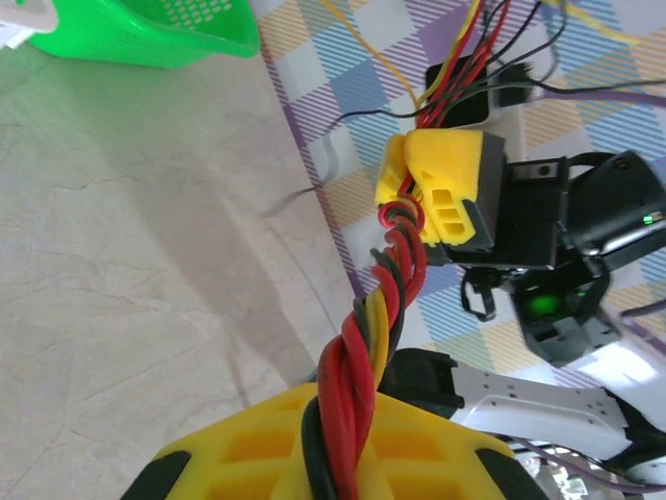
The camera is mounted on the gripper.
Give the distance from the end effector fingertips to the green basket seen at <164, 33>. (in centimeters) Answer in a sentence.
I'd put it at 29.5 cm.
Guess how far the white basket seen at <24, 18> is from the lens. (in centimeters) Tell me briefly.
Approximately 20.6 cm.
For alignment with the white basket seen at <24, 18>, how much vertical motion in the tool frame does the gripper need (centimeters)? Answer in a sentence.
Shift 8.8 cm up to line up.
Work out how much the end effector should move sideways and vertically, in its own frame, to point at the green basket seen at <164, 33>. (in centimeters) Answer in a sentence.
The gripper should go 11.5 cm left and 8.5 cm up.
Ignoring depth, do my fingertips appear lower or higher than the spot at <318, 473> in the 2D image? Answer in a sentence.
In the 2D image, the fingertips appear higher than the spot at <318, 473>.
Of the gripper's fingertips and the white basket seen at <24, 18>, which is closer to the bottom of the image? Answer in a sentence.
The gripper's fingertips are nearer the bottom of the image than the white basket seen at <24, 18>.
